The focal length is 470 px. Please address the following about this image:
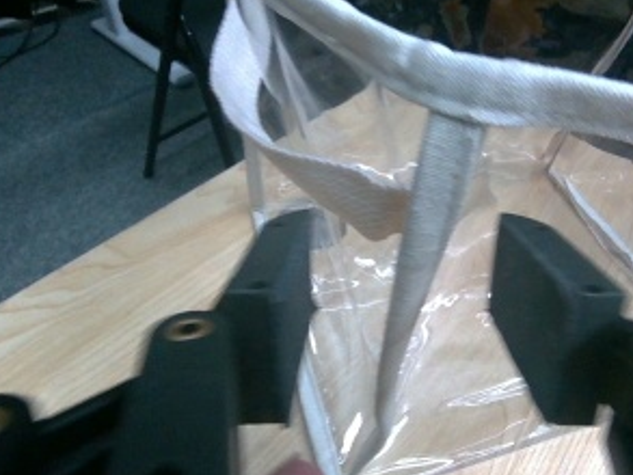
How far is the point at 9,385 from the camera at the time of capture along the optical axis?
260mm

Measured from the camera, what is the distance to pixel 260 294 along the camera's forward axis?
7.5 centimetres

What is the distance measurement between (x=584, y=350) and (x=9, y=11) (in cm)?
213.8

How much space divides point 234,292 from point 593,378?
0.061m

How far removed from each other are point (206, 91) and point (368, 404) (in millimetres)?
711

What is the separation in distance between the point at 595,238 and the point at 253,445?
273 mm

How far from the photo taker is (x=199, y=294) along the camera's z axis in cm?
29.7

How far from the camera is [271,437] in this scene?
9.50 inches

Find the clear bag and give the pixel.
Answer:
(465, 365)

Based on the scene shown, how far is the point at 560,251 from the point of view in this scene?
0.085 meters

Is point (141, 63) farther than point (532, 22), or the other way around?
point (141, 63)

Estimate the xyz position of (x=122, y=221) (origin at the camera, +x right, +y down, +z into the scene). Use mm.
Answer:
(-454, -38, 1150)

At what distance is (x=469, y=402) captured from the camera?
250 mm

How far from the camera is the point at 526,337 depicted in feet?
0.289

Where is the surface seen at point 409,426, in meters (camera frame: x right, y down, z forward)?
(0.049, 0.099, 0.242)

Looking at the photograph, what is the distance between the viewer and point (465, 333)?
0.277 m

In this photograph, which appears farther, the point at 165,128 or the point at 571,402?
the point at 165,128

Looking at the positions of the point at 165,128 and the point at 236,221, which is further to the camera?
the point at 165,128
